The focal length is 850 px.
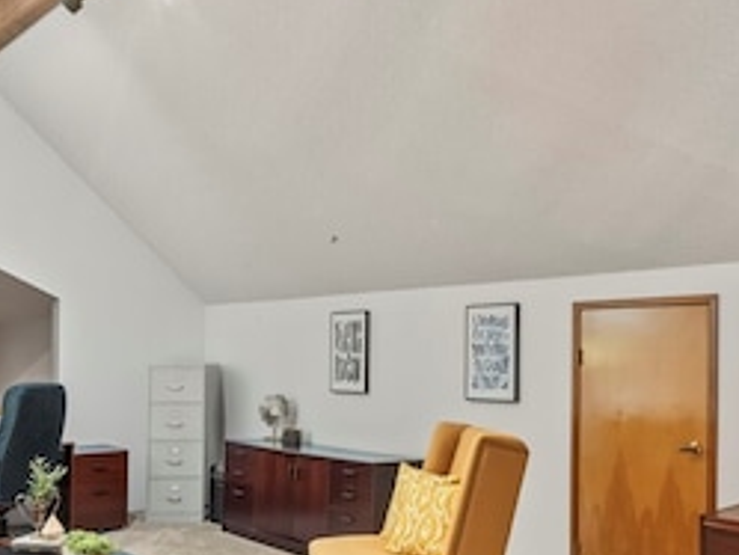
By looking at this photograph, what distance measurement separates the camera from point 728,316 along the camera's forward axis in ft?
13.6

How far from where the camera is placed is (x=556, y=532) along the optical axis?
4.79 meters

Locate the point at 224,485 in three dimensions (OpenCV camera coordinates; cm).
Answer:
(-110, 161, 648)

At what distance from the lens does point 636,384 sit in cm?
446

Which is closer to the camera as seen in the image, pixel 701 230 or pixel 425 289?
pixel 701 230

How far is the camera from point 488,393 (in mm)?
5216

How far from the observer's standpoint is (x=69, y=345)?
6808 mm

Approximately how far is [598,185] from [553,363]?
132cm

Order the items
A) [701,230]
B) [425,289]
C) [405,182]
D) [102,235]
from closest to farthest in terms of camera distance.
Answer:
[701,230], [405,182], [425,289], [102,235]

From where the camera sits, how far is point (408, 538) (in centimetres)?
384

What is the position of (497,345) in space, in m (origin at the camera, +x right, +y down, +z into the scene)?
(0.80, 0.44, 5.20)

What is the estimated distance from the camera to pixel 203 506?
22.6 ft

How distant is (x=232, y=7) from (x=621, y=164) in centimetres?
196

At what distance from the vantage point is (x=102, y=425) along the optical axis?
6927mm

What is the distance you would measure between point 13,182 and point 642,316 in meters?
4.71

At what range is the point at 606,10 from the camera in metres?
3.11

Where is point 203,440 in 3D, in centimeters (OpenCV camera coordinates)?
(-134, 136, 696)

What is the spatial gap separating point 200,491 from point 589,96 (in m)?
4.73

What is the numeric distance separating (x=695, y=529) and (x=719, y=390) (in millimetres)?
716

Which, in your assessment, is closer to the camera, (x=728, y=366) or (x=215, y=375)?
(x=728, y=366)

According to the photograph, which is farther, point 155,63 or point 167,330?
point 167,330

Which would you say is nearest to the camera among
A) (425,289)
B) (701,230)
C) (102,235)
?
(701,230)

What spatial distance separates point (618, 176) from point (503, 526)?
5.44 feet
